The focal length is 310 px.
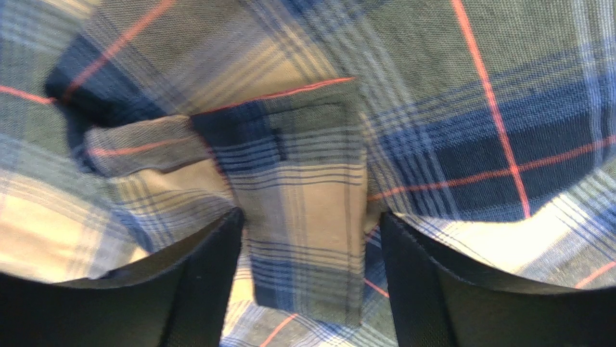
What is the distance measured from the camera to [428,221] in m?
0.15

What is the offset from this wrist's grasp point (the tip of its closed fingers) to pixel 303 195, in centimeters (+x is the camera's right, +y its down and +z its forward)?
(-0.3, -1.1, -1.3)

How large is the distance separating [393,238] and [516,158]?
2.14 inches

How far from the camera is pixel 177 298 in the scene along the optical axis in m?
0.08

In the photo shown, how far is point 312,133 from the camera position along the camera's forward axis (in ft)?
0.41

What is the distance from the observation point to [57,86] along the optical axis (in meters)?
0.13

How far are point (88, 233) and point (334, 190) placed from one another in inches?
5.31

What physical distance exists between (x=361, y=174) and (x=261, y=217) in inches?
2.00

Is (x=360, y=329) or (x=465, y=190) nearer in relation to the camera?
(x=465, y=190)

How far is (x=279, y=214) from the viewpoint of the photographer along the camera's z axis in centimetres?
14.3

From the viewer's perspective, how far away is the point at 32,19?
117 millimetres

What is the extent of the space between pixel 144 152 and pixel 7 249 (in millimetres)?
110

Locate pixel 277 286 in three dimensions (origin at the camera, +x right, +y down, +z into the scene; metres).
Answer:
(-0.018, 0.057, 0.161)

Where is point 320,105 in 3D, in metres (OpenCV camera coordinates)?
(0.003, -0.027, 0.119)

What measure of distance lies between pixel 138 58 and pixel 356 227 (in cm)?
11.2

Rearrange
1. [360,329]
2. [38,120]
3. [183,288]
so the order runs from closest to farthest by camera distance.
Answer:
[183,288], [38,120], [360,329]

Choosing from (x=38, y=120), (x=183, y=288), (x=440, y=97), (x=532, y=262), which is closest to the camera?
(x=183, y=288)

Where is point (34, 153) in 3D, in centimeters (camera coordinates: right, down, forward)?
(-13.0, -1.1, 14.4)

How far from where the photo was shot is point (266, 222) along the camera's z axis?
0.479 feet

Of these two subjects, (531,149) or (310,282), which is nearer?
(531,149)

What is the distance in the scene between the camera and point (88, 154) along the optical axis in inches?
5.32

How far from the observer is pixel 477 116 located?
112 millimetres

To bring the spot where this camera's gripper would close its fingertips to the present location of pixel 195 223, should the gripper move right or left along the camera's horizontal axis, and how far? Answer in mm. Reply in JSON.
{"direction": "left", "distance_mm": 56}

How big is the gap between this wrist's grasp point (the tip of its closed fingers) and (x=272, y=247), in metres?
0.03

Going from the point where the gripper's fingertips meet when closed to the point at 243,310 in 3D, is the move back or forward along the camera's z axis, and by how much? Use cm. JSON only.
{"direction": "forward", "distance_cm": 3.8}

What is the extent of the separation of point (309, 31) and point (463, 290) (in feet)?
0.31
